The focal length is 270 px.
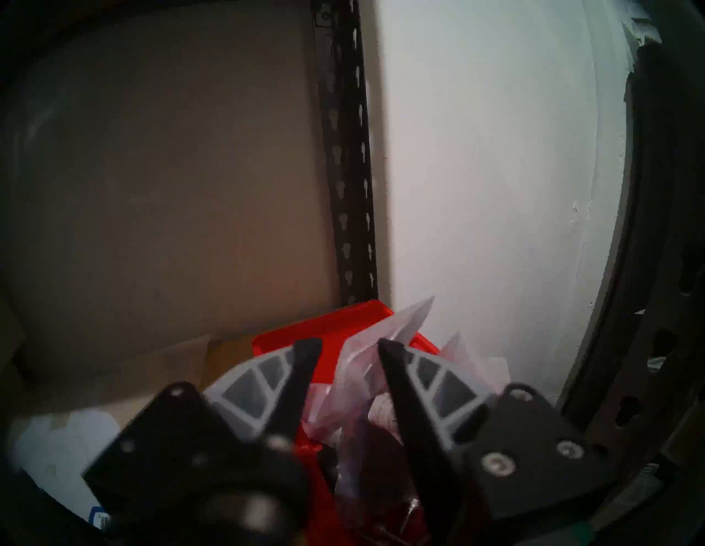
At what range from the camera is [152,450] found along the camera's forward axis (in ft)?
0.169

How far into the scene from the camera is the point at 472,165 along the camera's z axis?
0.395m

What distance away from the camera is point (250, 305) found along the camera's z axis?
1.070ft

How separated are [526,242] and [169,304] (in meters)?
0.615

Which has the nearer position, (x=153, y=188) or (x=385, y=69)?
(x=153, y=188)

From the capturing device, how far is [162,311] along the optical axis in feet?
0.938

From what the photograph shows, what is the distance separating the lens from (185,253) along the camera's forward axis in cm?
27.7

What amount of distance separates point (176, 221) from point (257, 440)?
0.893ft

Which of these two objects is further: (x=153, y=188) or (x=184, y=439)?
(x=153, y=188)

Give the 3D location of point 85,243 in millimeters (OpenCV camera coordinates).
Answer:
(-272, -28, 229)

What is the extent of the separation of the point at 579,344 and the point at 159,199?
1021 millimetres

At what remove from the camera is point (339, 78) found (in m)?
0.260

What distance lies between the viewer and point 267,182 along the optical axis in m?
0.286

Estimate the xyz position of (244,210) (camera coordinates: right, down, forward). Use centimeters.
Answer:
(-11.6, -6.7, 28.6)

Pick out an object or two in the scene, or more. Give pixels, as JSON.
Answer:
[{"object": "case", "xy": [323, 331]}]

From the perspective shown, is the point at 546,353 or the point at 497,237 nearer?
the point at 497,237

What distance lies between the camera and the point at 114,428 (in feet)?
0.472

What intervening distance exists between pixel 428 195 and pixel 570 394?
85.6cm
